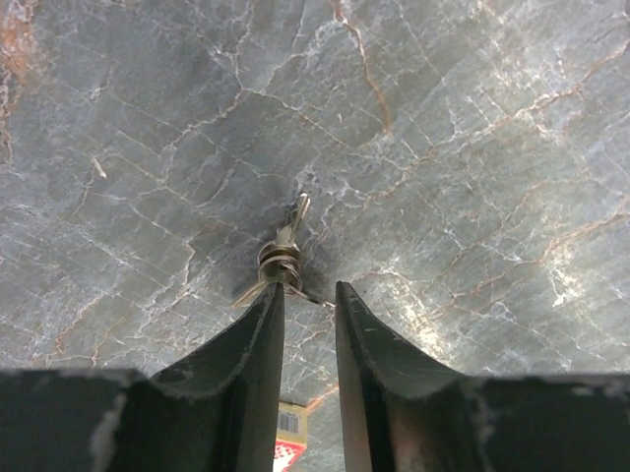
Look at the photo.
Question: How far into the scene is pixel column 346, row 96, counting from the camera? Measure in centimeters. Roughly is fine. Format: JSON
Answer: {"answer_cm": 12}

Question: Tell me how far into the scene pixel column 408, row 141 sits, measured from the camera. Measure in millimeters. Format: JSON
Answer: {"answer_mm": 128}

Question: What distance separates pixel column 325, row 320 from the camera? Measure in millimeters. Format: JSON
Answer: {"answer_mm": 170}

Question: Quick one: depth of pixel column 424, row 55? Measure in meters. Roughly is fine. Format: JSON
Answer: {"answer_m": 0.11}

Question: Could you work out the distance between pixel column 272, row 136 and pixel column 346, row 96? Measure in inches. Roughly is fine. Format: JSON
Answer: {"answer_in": 1}

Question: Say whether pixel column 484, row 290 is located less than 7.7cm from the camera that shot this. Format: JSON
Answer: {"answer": false}

